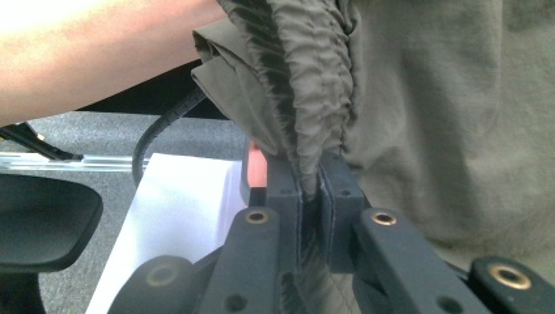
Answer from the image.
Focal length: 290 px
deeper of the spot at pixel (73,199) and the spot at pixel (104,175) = spot at pixel (104,175)
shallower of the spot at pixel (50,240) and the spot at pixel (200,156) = spot at pixel (50,240)
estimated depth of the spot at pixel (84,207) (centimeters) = 26.8
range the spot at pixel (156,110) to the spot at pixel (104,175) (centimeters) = 36.7
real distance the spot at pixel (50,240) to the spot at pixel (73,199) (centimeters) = 4.4
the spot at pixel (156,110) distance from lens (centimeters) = 132.9
